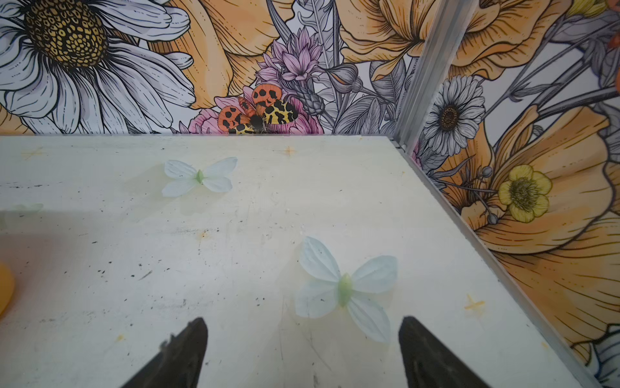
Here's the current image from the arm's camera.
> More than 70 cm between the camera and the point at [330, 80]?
nope
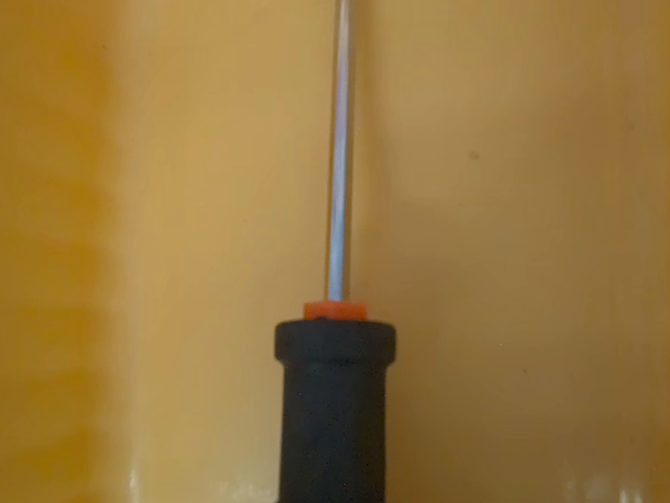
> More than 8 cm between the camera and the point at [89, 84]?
yep
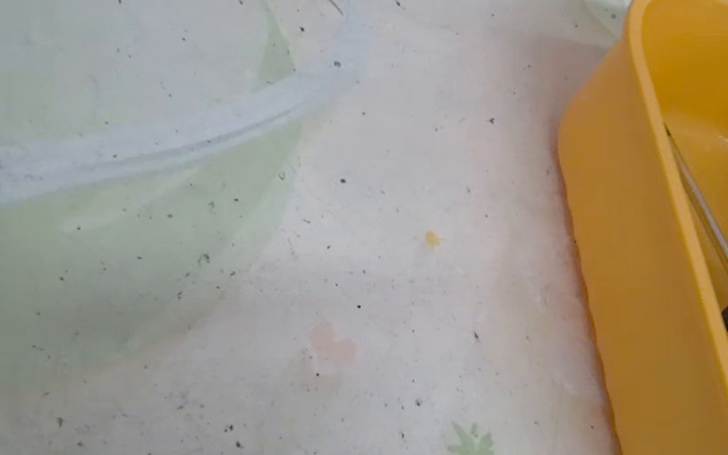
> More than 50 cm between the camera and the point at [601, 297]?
nope
